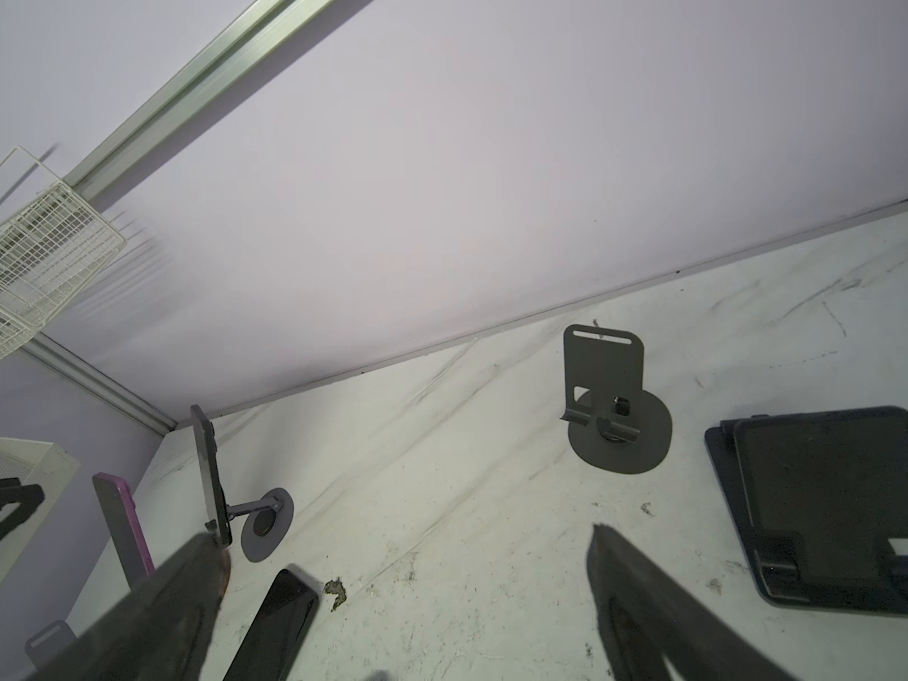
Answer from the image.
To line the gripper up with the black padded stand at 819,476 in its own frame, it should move 22.5 cm to the right and 6.9 cm down.
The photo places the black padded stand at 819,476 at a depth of 20.2 cm.
